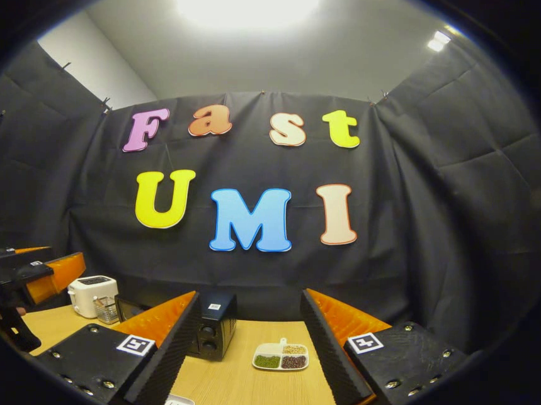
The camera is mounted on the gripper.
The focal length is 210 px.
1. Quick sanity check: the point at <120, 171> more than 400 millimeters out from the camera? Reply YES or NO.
YES
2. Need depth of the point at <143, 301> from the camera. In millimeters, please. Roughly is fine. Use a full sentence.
From the lens, the point at <143, 301> is about 428 millimeters away.
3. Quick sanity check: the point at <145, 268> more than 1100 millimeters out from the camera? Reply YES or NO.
NO
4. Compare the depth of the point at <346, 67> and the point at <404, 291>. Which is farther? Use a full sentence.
In this photo, of the point at <346, 67> and the point at <404, 291>, the more distant one is the point at <346, 67>.
